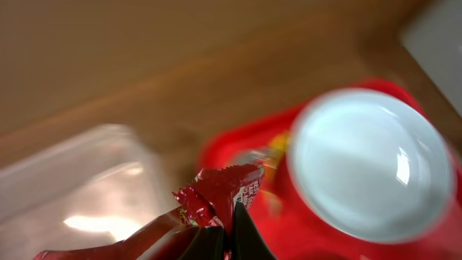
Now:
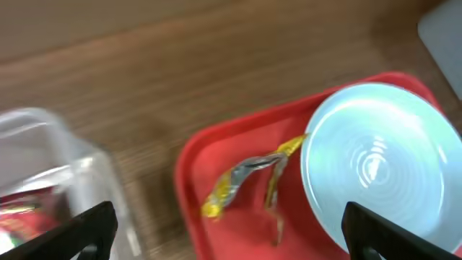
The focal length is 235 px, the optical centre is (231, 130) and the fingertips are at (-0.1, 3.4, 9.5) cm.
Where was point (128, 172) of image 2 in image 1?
[169, 167]
